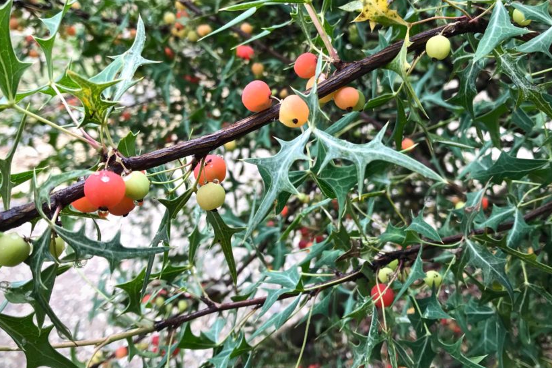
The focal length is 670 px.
The point at 128,170 — depth? Answer in a sentence.
From the lens, the point at 128,170 is about 173 mm away.
Now determine: the holly-like leaf at 368,156 or the point at 342,178, which is farther from the camera? Answer in a sentence.
Checking the holly-like leaf at 368,156 against the point at 342,178, the farther from the camera turns out to be the point at 342,178.
Tell me the distance from the viewpoint to the ripe red fruit at 104,189. Answer in a sentence.
From where the picture was taken, the ripe red fruit at 104,189 is about 159 mm away.
At what distance from the camera does the point at 298,110 appear? Answer in a sentence.
The point at 298,110 sits 176 mm from the camera.
